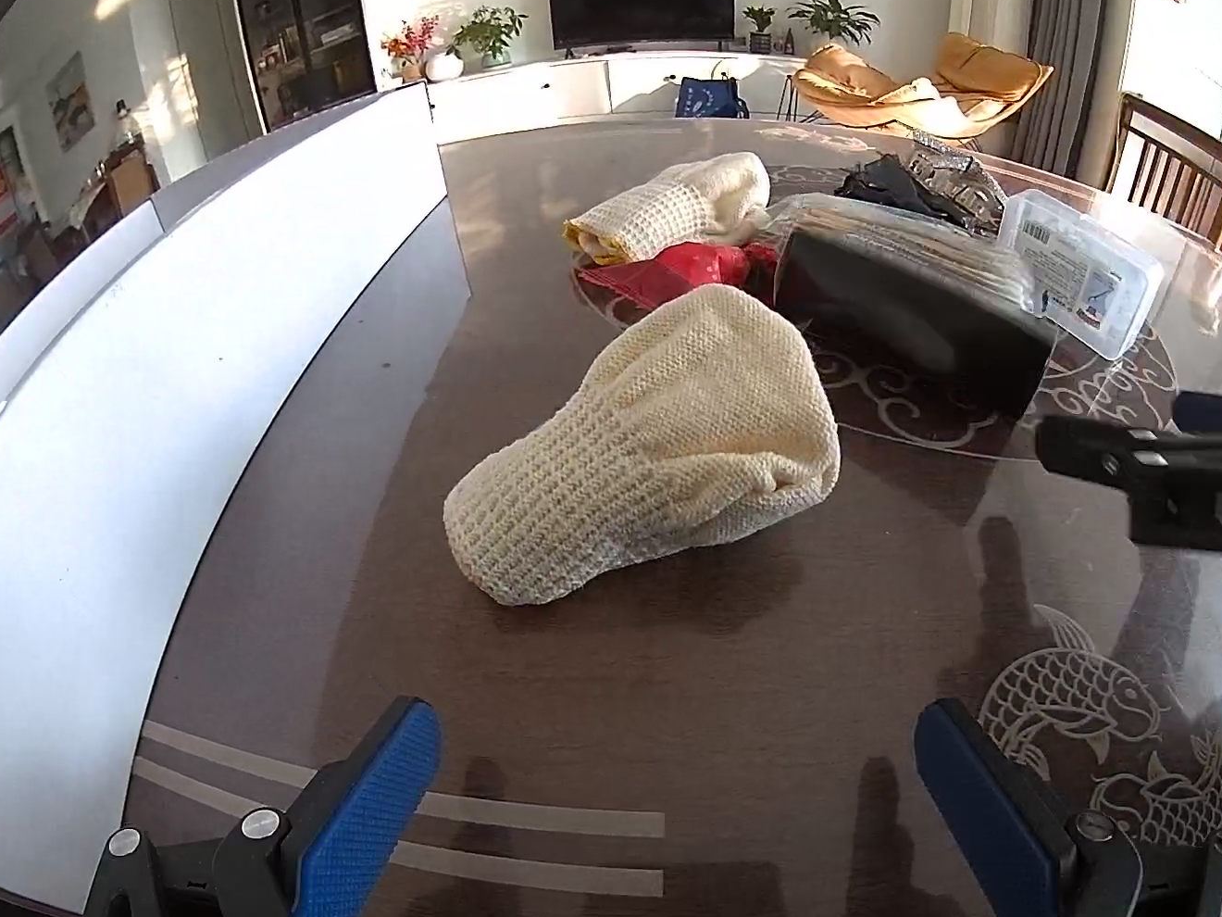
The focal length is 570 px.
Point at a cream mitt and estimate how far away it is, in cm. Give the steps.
Pixel: (660, 445)
Edge pixels: (446, 539), (816, 367)
Span in the image = sqrt((816 - 446)^2 + (539 - 367)^2) = 408 px
Physical span: about 10.1 cm
Depth = focal length * physical span / span in the image = 570 * 10.1 / 408 = 14.1 cm
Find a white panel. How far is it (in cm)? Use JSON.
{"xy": [253, 287], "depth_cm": 17.2}
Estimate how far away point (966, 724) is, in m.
0.09
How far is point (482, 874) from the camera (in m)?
0.11
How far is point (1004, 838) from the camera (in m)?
0.07
